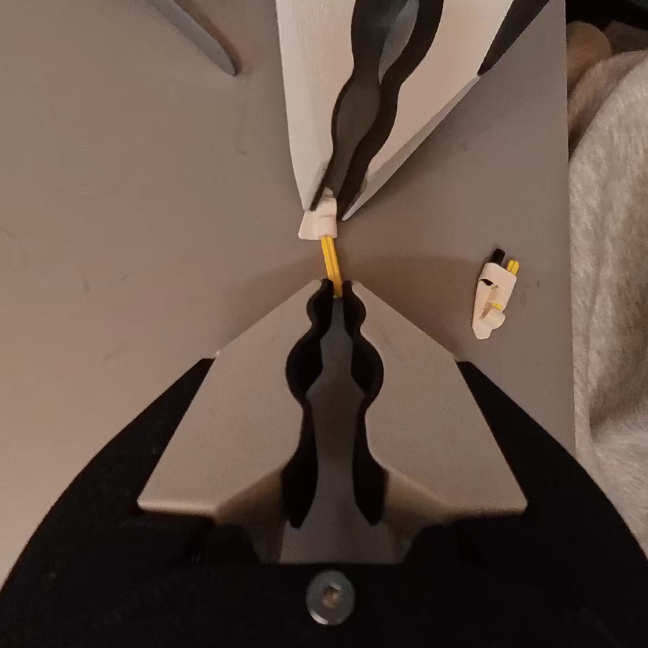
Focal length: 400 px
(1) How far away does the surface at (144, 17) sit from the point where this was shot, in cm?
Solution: 15.3 cm.
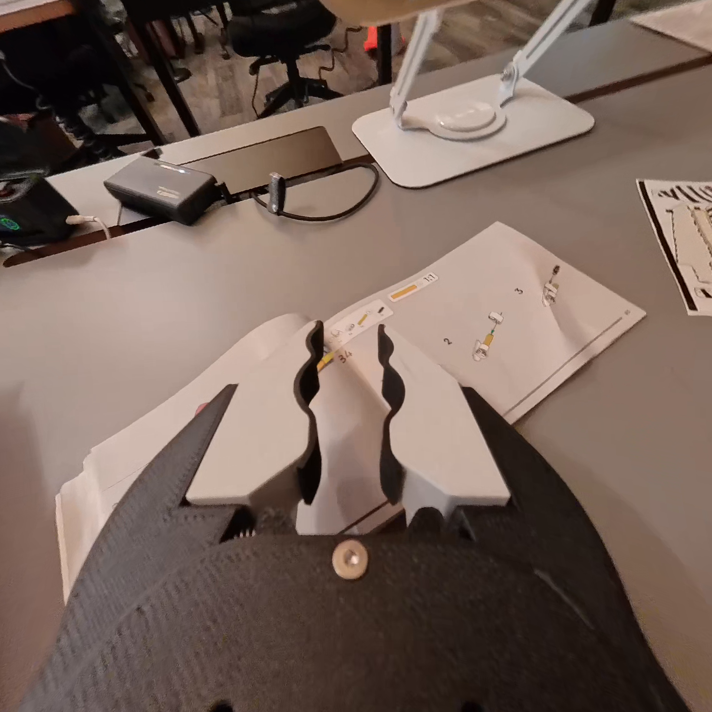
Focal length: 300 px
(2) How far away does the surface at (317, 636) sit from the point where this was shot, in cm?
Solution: 4.2 cm.
